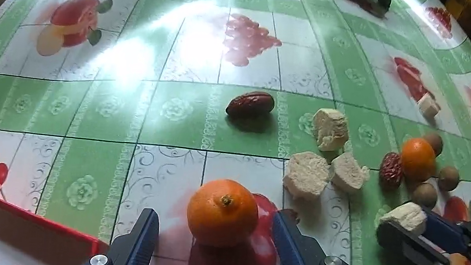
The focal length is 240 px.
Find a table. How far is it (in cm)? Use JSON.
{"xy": [123, 90], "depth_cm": 17.5}
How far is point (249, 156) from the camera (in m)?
0.151
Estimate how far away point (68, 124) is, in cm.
16.0
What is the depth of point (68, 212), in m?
0.128
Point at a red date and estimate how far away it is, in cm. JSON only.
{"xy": [250, 105], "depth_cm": 15.4}
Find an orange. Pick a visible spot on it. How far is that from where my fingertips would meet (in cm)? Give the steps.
Where the fingertips would meet: at (214, 220), depth ≈ 13.1 cm
Orange: at (221, 212), depth ≈ 10.2 cm
Ahead = object depth - fingertip depth = 10.2 - 13.1 = -2.9 cm
Right of the fingertips ≈ 0.3 cm
Down from the fingertips ≈ -1.1 cm
Distance = √(ahead² + right² + down²) = √((-2.9)² + 0.3² + (-1.1)²) = 3.1 cm
